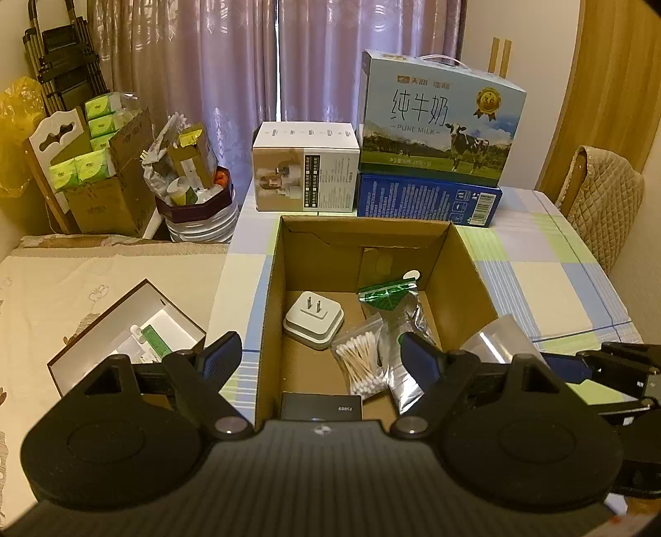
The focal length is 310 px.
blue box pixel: x=430, y=200
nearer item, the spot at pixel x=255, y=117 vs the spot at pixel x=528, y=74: the spot at pixel x=528, y=74
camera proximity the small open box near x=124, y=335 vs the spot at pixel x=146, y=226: the small open box near x=124, y=335
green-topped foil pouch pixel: x=391, y=291
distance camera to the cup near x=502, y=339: 0.159 m
